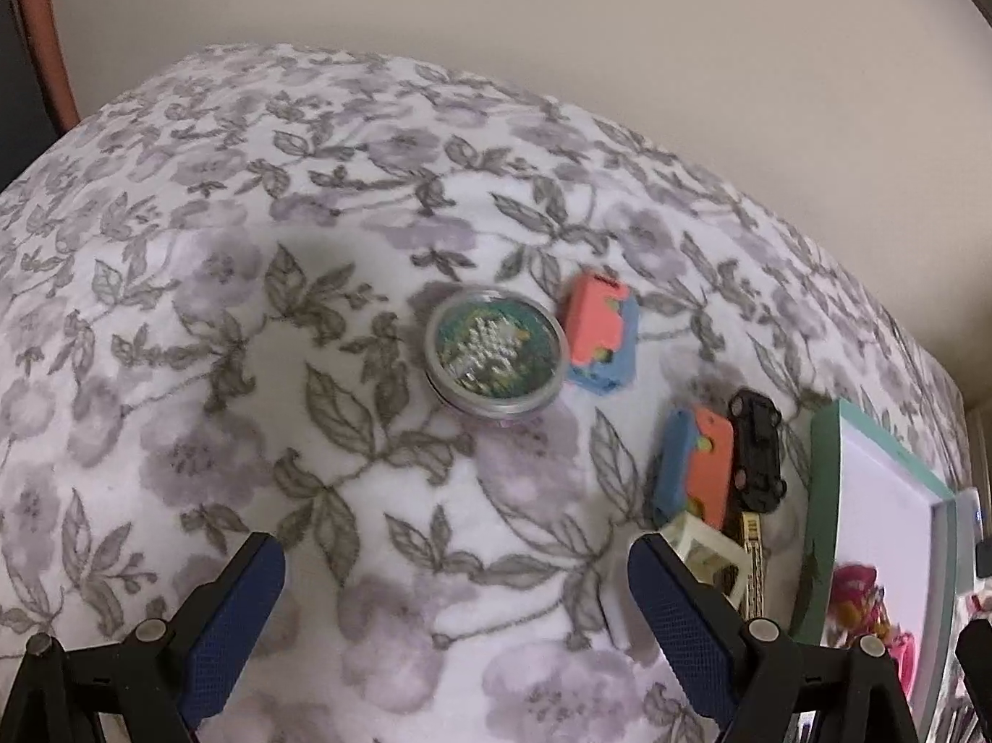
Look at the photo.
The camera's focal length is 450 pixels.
Estimate, in the real 3D scene, the distance from the black toy car located at column 758, row 484 to the round tin located at column 493, row 350. (in cm) Answer in JSON.
=> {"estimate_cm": 16.3}
the round tin, width
(in cm) Answer in JSON.
=> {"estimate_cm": 6.7}
Tell me the distance between the camera and the black toy car. (in cm) Answer in JSON.
=> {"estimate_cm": 20.0}
